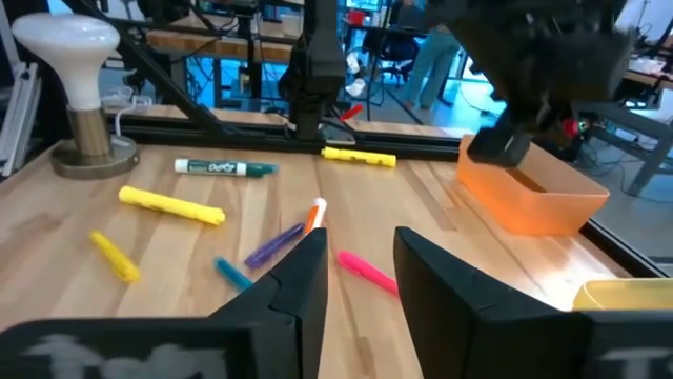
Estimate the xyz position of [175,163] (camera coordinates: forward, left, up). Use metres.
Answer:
(0.479, 0.224, 0.032)

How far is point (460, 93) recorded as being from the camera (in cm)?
459.7

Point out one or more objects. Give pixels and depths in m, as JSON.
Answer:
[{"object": "orange marker", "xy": [313, 217], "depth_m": 0.388}, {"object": "purple marker", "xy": [276, 244], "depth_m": 0.348}]

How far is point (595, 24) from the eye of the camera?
0.272 meters

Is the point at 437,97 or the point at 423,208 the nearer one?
the point at 423,208

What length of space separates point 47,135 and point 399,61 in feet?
13.039

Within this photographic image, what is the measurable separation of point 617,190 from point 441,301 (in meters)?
3.388

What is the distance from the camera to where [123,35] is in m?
0.433

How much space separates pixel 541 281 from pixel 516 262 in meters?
0.031

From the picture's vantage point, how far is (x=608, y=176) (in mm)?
2882

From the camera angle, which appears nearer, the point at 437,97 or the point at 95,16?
the point at 95,16

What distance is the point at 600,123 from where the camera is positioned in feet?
9.468

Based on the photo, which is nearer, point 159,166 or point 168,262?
point 168,262

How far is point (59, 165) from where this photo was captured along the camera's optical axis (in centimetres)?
41.2

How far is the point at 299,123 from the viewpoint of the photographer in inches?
21.77

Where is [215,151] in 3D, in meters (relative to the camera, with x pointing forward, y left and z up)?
(0.528, 0.184, 0.054)

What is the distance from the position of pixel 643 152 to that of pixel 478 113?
1.702 meters

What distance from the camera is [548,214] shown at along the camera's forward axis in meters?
0.422
